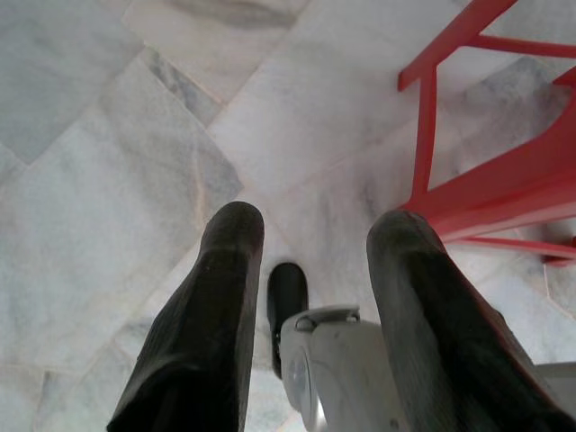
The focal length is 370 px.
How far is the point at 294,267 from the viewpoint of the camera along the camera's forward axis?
0.635 metres

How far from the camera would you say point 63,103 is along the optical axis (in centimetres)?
66.6

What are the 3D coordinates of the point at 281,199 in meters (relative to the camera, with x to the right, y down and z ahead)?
(-0.017, -0.032, 0.654)

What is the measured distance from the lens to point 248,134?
0.663 m

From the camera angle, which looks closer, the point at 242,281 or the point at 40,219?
the point at 242,281

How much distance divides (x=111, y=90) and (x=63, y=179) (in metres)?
0.186

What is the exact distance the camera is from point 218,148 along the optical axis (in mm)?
661

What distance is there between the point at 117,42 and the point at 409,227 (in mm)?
758

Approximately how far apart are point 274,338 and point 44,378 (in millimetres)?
408

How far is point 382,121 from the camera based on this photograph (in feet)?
2.181

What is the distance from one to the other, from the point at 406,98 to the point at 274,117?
0.808 feet

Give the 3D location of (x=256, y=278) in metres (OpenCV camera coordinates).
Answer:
(-0.009, 0.016, 0.092)

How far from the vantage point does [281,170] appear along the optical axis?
0.658m

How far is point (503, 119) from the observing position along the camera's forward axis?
2.205ft

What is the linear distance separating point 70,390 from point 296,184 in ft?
1.754

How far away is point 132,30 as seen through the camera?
676 mm

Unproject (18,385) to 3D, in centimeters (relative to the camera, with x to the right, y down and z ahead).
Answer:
(-47.3, 29.3, 62.7)

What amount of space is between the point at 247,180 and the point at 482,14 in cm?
42.3

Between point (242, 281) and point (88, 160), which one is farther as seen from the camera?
point (88, 160)

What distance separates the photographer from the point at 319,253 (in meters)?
0.647

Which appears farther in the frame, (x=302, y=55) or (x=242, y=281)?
(x=302, y=55)
